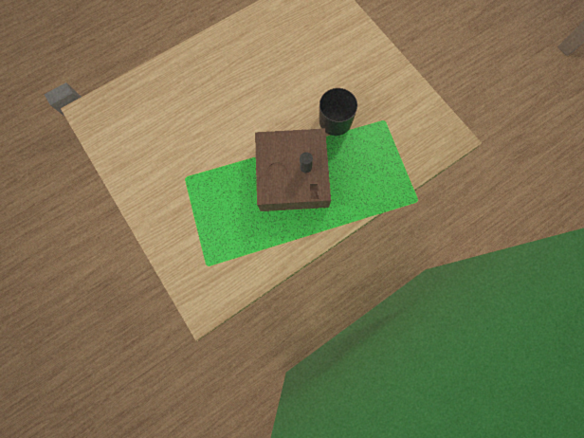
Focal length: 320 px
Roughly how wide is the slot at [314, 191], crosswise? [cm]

1.9

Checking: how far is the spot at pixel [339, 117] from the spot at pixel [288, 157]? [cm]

20.2

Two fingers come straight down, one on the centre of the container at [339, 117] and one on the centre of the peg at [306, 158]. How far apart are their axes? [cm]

17.9

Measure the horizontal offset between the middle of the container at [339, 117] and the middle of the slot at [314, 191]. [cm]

22.9

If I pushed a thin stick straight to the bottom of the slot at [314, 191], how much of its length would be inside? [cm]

1.0

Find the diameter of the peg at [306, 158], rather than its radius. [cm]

2.9

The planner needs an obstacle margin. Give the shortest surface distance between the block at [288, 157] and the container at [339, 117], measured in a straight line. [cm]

1.8

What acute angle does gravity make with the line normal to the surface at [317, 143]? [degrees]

0

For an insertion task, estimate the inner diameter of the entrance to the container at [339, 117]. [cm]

9.2

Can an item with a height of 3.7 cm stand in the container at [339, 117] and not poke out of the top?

yes

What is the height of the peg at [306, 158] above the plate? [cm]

5.1

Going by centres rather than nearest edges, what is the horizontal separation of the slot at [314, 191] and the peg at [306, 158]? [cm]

6.4

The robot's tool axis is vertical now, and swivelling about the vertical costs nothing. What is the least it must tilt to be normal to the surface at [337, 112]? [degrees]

0

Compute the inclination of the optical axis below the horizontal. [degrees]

75

